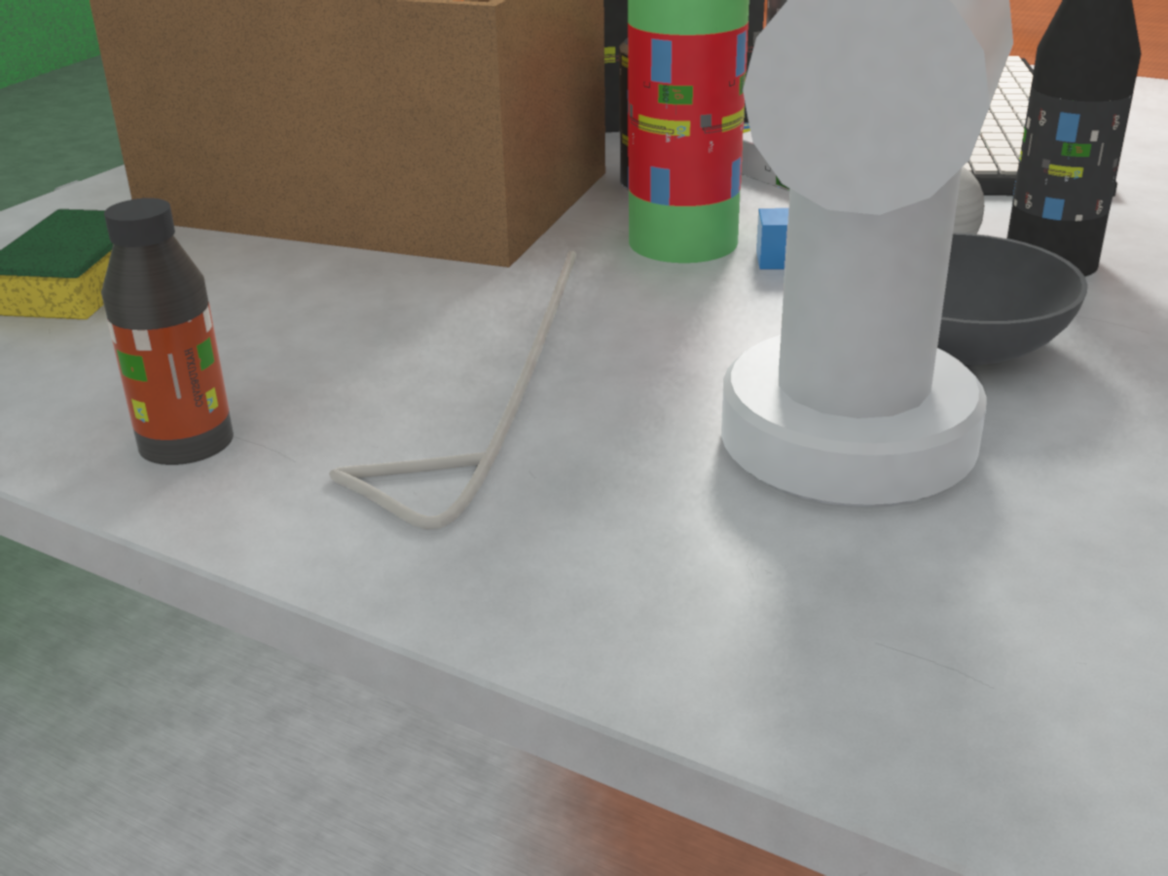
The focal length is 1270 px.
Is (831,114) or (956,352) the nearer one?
(831,114)

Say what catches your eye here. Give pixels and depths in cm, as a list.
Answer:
- bottle [164,338]: 60.5 cm

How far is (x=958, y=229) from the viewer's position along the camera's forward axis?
80.7 cm

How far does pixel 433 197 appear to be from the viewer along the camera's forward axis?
84.3 cm

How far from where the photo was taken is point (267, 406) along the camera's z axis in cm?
69.1

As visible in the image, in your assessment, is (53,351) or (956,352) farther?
(53,351)

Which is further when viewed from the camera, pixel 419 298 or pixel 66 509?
pixel 419 298

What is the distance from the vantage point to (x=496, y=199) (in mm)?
827

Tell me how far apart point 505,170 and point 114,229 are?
29.4 cm

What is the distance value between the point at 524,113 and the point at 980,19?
388mm

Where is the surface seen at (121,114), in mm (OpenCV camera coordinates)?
(-328, -229, 896)

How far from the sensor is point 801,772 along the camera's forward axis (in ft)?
1.480

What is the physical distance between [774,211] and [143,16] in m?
0.443

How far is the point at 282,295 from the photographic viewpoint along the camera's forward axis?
818 mm

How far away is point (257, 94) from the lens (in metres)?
0.850

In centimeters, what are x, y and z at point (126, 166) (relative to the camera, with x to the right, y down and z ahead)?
(-33.2, -19.7, 91.8)

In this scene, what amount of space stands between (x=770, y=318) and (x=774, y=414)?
0.183 meters

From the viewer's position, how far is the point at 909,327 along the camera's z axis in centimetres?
57.7
